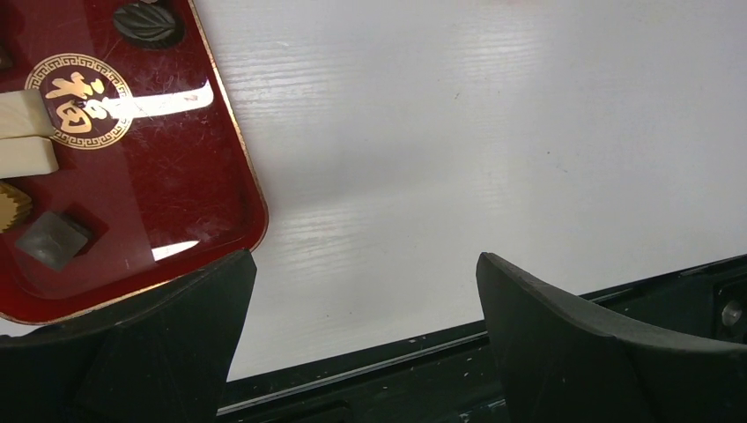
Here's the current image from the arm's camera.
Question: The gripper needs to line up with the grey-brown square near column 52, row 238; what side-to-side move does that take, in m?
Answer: Left 0.185m

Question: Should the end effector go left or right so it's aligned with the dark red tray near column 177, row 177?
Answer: Left

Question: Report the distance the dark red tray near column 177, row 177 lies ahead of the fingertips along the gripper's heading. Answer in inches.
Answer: Approx. 3.7in

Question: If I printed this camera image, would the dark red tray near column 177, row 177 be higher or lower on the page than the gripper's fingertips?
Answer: Higher

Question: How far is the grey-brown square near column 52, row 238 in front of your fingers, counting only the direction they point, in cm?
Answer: Approx. 4.4cm

